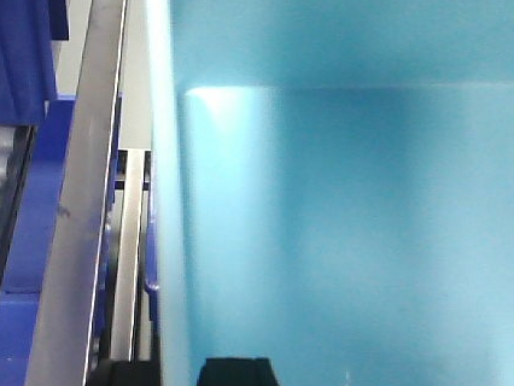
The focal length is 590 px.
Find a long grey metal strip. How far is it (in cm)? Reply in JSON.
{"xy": [62, 341], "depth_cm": 38.4}
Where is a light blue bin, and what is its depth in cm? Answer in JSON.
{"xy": [364, 122], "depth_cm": 21.7}
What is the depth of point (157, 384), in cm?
9.9
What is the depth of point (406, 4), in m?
0.200
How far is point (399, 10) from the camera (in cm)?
20.2
